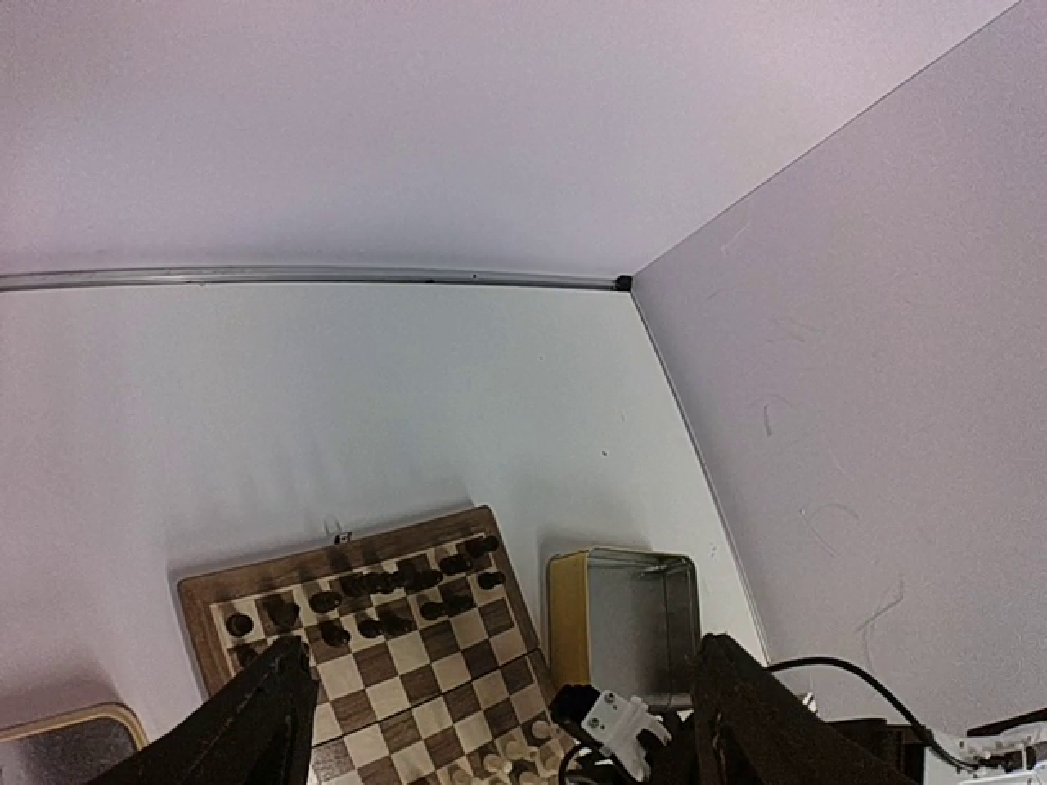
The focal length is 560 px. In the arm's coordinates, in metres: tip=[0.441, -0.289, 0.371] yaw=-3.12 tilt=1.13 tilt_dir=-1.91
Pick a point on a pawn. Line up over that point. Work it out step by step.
Pawn: pixel (488, 579)
Where the gripper would land: (218, 666)
Error right in the image ≈ 0.215 m
Error up in the image ≈ 0.103 m
Image right, in the arm's axes = (cos(yaw), sin(yaw)) = (cos(-3.12), sin(-3.12)) = (-1.000, -0.022)
Image up, in the arm's axes = (-sin(yaw), cos(yaw)) = (0.022, -1.000)
Move = error right * image right + error up * image up = 0.215 * (-1.000, -0.022) + 0.103 * (0.022, -1.000) = (-0.213, -0.108) m
Target = tip + move = (0.441, -0.289) + (-0.213, -0.108) = (0.228, -0.397) m
Distance to move = sqrt((-0.213)^2 + (-0.108)^2) = 0.239 m
Lined up already (within 0.02 m)? 0.239 >= 0.02, so no
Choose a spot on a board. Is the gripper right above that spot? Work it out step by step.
Board: pixel (419, 704)
Where the gripper would land: (218, 666)
Error right in the image ≈ 0.161 m
Error up in the image ≈ -0.009 m
Image right, in the arm's axes = (cos(yaw), sin(yaw)) = (cos(-3.12), sin(-3.12)) = (-1.000, -0.022)
Image up, in the arm's axes = (-sin(yaw), cos(yaw)) = (0.022, -1.000)
Move = error right * image right + error up * image up = 0.161 * (-1.000, -0.022) + (-0.009) * (0.022, -1.000) = (-0.161, 0.005) m
Target = tip + move = (0.441, -0.289) + (-0.161, 0.005) = (0.280, -0.284) m
Distance to move = sqrt((-0.161)^2 + 0.005^2) = 0.161 m
Lined up (within 0.02 m)? 0.161 >= 0.02, so no
